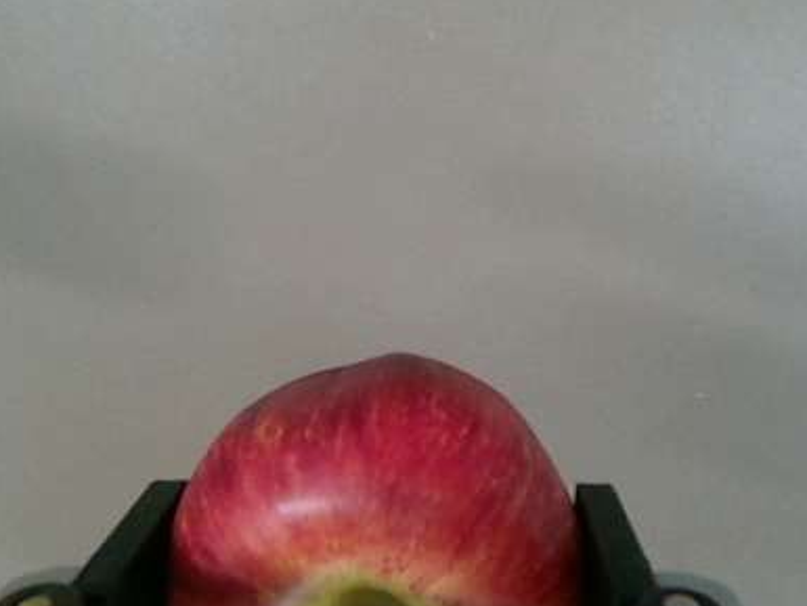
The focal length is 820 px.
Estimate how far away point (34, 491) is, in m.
0.456
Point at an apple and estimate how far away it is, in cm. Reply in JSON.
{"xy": [376, 544], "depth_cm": 12.3}
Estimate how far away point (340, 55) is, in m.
0.403
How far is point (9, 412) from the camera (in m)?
0.445
